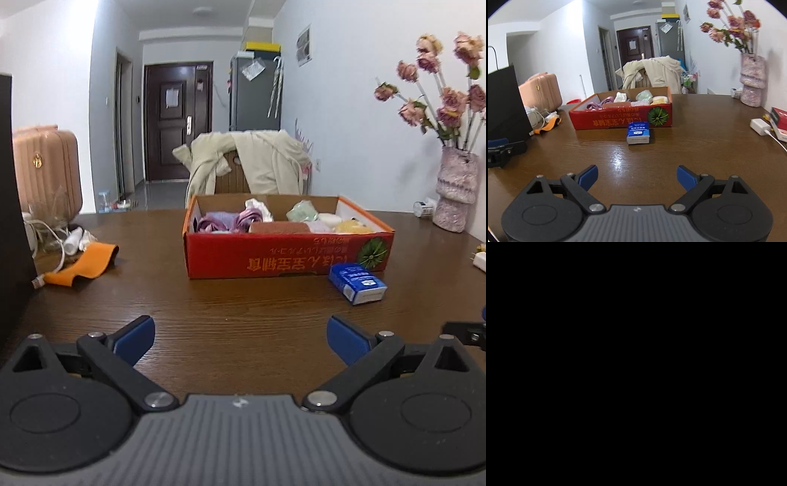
Q: What's the spatial distance between the blue tissue pack seen at (638,132) and the red cardboard box seen at (622,119) (cm)? Leave out the unit.
A: 8.8
Q: What's the spatial distance between the surface at (652,25) and the surface at (550,145) (cm)? Leave out the unit.
A: 477.6
Q: What's the spatial distance between the surface at (605,85) and the surface at (634,219) (cm)? Leave out the unit.
A: 369.5
